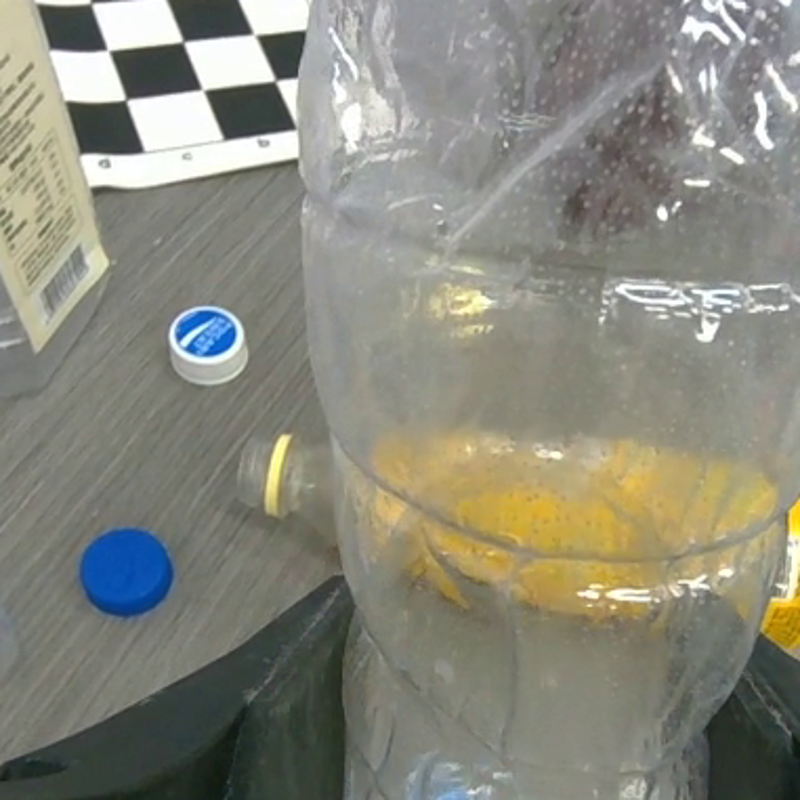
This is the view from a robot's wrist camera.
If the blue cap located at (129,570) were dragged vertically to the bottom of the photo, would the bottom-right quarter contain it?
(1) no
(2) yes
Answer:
(1)
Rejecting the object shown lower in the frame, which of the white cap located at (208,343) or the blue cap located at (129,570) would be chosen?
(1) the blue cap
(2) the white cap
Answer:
(2)
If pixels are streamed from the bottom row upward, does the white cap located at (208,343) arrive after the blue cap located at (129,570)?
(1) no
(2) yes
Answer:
(2)
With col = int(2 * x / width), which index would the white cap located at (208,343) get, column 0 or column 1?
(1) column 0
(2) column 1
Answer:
(1)
